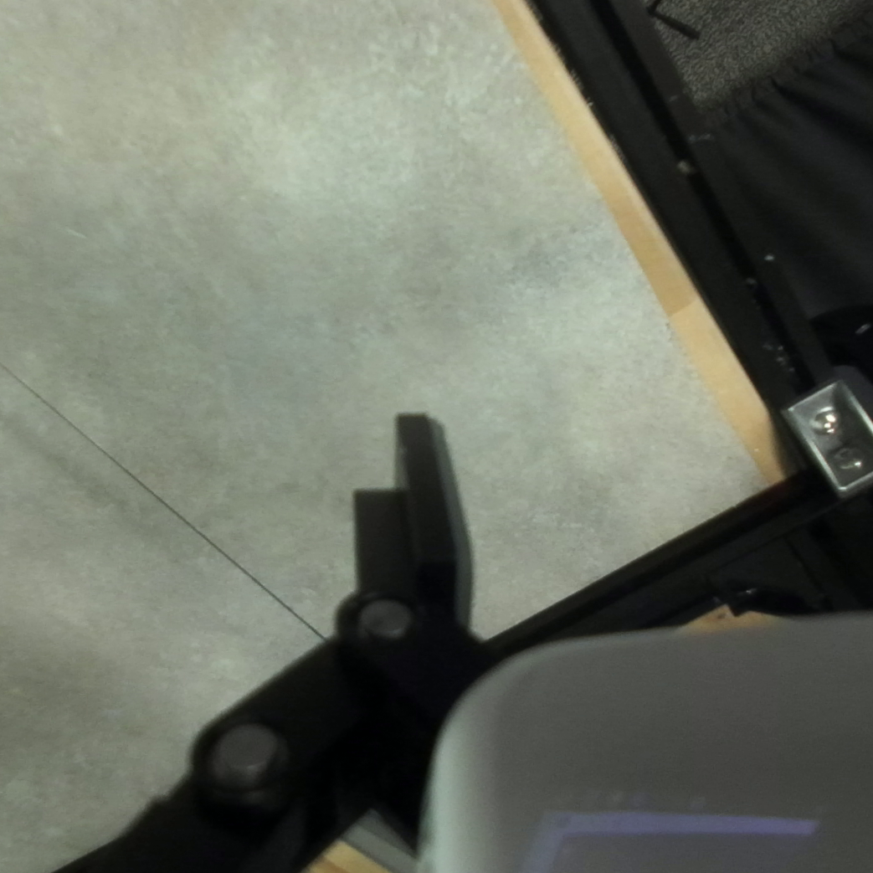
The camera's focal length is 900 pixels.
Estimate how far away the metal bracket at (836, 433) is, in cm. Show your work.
Real span ~ 3.4 cm
Opposite edges: (809, 392), (871, 485)
Span in the image = sqrt((871 - 809)**2 + (485 - 392)**2) = 112 px
Distance = focal length * real span / span in the image = 900 * 3.4 / 112 = 27.3 cm
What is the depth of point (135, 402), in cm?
27.1
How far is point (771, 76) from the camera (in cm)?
101.6
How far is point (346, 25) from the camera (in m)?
0.214
